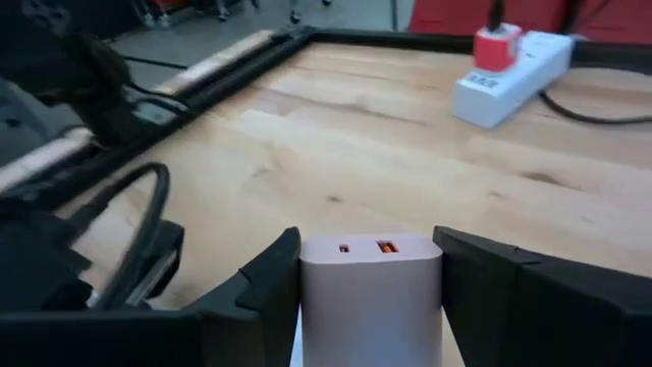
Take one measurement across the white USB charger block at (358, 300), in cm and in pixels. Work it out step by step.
Actual size: about 3.7 cm
Edges: (302, 300), (440, 300)
Apparent size = 440 - 302 = 138 px
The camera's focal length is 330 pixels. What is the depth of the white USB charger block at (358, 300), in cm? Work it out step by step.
Distance from the camera = focal length * actual size / apparent size = 330 * 3.7 / 138 = 8.8 cm
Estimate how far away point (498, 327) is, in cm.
6.3
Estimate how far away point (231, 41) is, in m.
3.182
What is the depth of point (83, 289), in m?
0.165
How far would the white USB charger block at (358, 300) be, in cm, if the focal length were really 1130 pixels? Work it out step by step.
Distance from the camera = focal length * actual size / apparent size = 1130 * 3.7 / 138 = 30.3 cm
